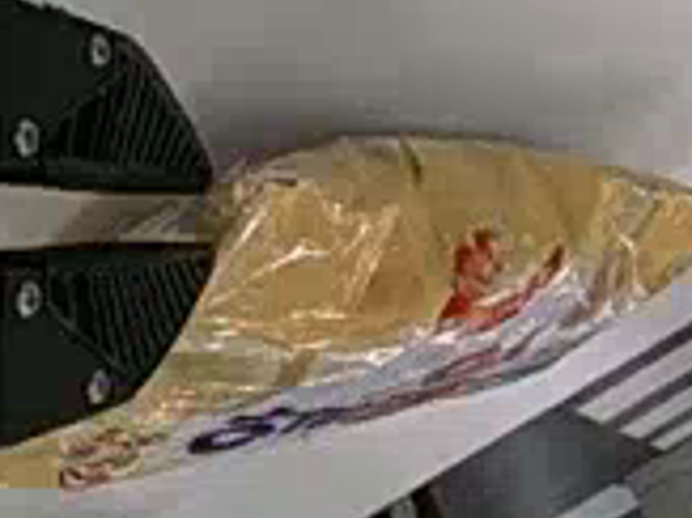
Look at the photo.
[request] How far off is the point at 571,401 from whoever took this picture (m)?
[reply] Approximately 3.874 m.
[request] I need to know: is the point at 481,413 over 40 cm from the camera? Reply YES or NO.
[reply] YES
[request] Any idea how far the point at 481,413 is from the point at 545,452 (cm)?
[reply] I get 412.0 cm.
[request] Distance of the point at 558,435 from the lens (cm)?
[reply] Depth: 431.3 cm.
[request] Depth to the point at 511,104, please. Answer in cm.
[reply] About 32.7 cm from the camera.
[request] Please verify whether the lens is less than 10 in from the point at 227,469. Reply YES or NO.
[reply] NO
